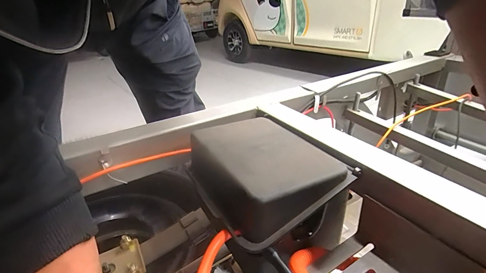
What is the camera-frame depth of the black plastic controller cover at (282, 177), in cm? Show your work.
Opposite edges: (193, 131), (279, 239)
True span across the line of sight: about 15.6 cm
Span in the image = sqrt((279 - 193)^2 + (239 - 131)^2) = 138 px
Focal length: about 290 px
Distance from the camera = focal length * true span / span in the image = 290 * 15.6 / 138 = 32.8 cm
